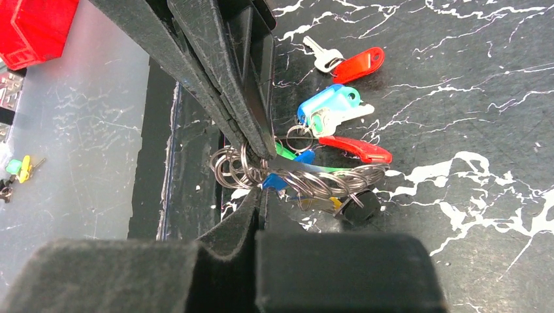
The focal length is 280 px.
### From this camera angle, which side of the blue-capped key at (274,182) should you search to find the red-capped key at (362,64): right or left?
right

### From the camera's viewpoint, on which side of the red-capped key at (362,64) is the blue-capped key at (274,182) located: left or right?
left

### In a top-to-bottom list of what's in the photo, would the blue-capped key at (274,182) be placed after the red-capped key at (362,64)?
yes

